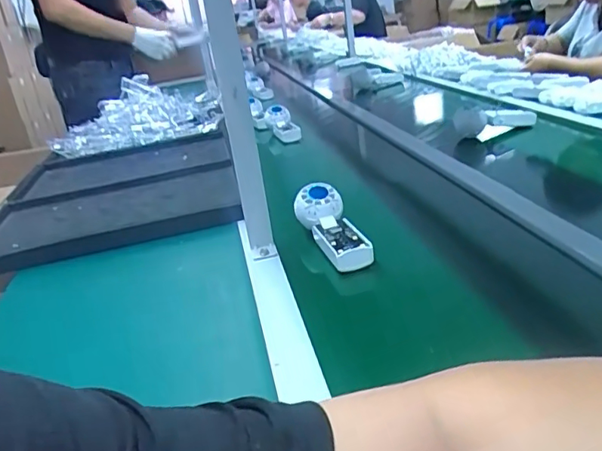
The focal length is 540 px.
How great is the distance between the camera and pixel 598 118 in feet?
3.598

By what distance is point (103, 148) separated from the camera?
4.553 ft

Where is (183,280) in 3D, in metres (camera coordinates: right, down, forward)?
(-0.141, 0.067, 0.661)

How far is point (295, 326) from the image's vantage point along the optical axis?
26.60 inches

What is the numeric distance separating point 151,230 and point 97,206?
0.751 ft

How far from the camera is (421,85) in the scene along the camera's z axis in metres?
1.756

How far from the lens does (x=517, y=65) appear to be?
1.588 meters

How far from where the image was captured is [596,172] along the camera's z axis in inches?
58.85

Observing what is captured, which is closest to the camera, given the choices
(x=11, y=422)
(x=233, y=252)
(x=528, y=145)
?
(x=11, y=422)

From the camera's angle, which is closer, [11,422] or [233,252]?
[11,422]

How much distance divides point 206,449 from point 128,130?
52.20 inches

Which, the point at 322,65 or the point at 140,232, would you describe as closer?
the point at 140,232

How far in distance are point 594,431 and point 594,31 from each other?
5.230ft

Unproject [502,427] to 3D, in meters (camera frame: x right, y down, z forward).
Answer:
(0.089, 0.090, 0.236)

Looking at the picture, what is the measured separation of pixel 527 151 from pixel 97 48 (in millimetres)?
1481

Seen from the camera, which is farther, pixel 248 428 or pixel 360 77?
pixel 360 77

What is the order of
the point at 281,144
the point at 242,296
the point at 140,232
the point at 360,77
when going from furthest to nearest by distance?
the point at 360,77 → the point at 281,144 → the point at 140,232 → the point at 242,296

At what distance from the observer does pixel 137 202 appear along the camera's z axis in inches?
36.96

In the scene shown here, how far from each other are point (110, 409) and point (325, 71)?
2.509 metres

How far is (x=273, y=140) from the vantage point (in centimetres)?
132.8

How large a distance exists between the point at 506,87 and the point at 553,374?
129.9 centimetres

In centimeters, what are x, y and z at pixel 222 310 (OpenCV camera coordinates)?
(-8.7, 9.5, 61.2)

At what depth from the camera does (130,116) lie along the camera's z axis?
4.659 feet
